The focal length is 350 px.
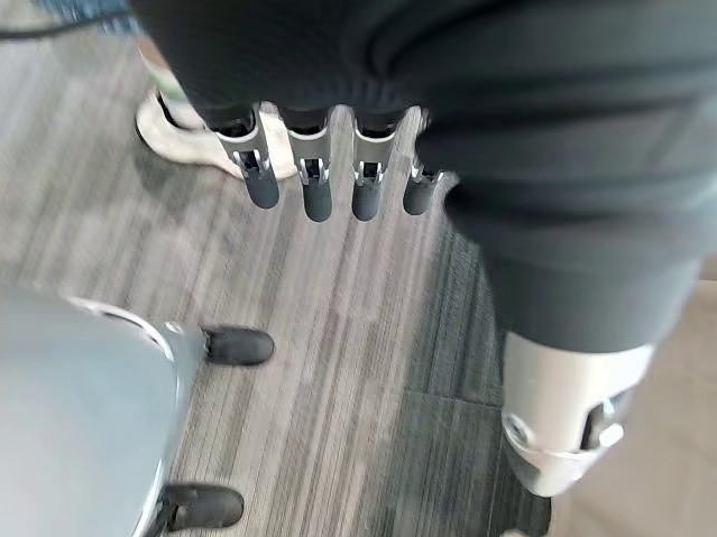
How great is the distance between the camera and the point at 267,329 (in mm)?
565

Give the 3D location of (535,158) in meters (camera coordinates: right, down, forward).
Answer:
(0.025, -0.015, 0.050)

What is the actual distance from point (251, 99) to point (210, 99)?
0.036 ft

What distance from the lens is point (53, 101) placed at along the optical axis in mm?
554

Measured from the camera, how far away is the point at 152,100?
568mm

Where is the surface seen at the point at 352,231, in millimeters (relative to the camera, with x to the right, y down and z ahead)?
(-9, -65, 622)

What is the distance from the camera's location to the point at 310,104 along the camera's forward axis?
0.085 meters

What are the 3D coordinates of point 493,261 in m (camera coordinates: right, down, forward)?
(0.025, -0.001, 0.066)

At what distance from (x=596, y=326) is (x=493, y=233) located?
0.078ft

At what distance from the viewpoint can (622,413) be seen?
7.1cm

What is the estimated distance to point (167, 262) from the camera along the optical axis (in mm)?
554

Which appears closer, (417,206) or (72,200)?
(417,206)

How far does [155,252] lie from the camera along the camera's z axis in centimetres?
55.2

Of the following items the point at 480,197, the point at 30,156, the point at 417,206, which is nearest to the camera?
the point at 480,197

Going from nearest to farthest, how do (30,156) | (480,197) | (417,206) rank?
(480,197) → (417,206) → (30,156)

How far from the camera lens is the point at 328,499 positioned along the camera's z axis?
0.530 metres

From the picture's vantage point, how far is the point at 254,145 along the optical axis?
0.454 ft

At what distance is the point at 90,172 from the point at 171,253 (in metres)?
0.169

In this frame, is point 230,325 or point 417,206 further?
point 230,325

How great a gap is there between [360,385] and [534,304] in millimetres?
541

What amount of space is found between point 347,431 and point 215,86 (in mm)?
560

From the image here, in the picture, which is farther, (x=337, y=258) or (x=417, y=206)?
(x=337, y=258)

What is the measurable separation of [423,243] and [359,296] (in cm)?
15.3
